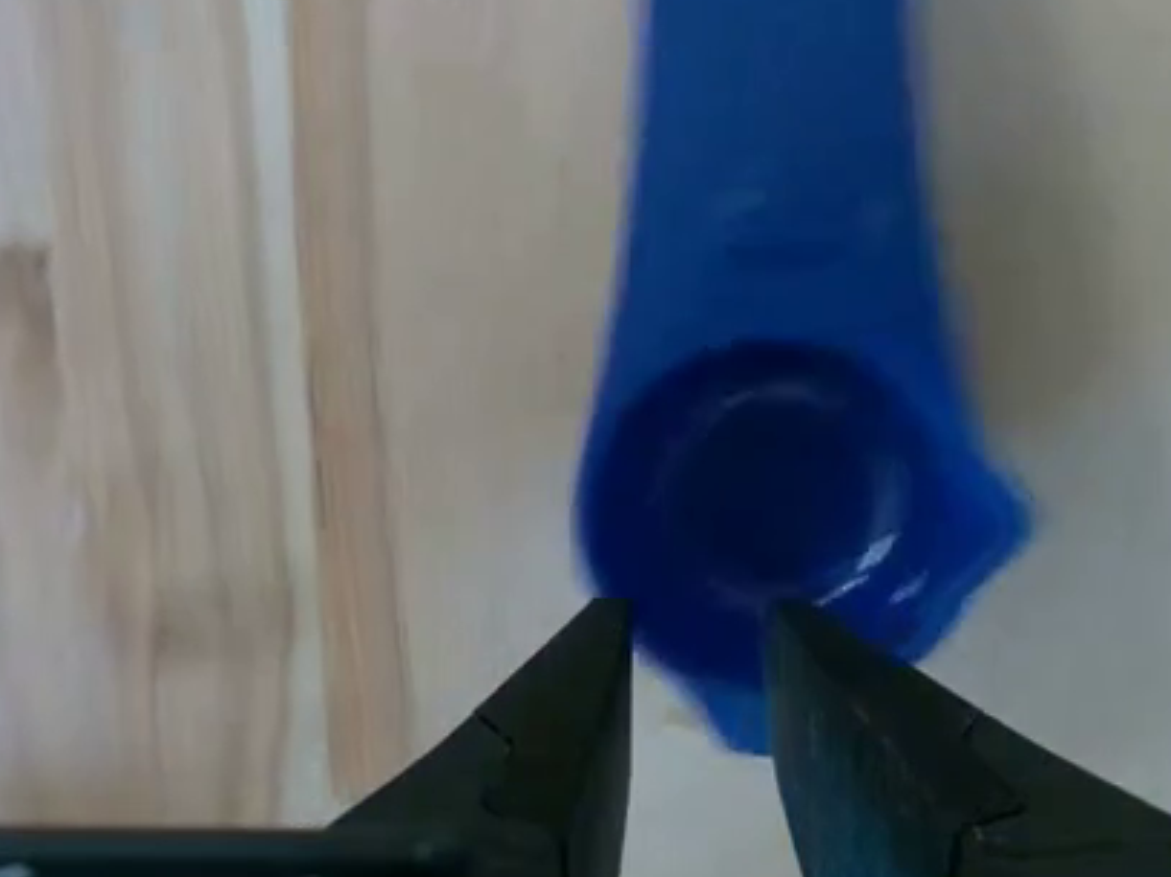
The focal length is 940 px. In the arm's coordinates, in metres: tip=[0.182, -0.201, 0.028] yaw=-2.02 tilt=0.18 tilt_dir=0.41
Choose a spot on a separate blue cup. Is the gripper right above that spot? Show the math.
Separate blue cup: at (784, 501)
Going straight down, the gripper lands at: (716, 571)
Gap right in the picture ≈ 0.009 m
Gap up in the picture ≈ 0.010 m
Picture right, in the arm's axes = (cos(yaw), sin(yaw)) = (cos(-2.02), sin(-2.02)) = (-0.434, -0.901)
Picture up, in the arm's axes = (-sin(yaw), cos(yaw)) = (0.901, -0.434)
Move = gap right · picture right + gap up · picture up = 0.009 · (-0.434, -0.901) + 0.010 · (0.901, -0.434) = (0.005, -0.012) m
Target = tip + move = (0.182, -0.201) + (0.005, -0.012) = (0.187, -0.213) m
Distance to move = √(0.005² + (-0.012)²) = 0.013 m
Lined up (within 0.02 m)? 0.013 < 0.02, so yes
